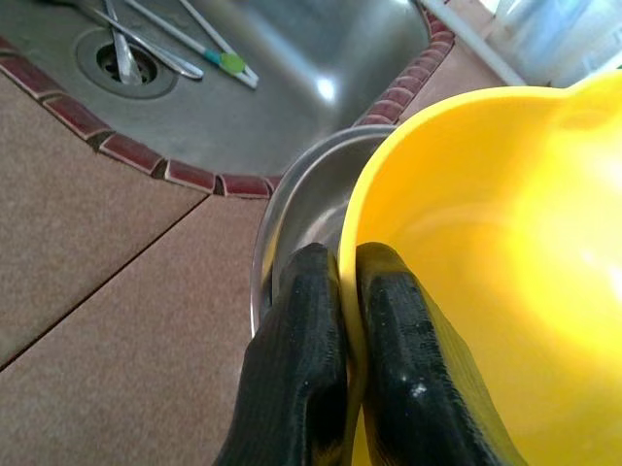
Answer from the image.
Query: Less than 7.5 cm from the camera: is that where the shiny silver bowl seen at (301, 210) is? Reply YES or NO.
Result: NO
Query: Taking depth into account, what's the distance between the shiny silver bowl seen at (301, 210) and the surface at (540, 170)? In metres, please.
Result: 0.083
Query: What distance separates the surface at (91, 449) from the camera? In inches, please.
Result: 3.6
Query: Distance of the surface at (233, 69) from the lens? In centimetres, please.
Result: 39.8
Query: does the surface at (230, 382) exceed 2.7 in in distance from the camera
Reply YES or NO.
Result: YES
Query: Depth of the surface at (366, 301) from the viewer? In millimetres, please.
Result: 72
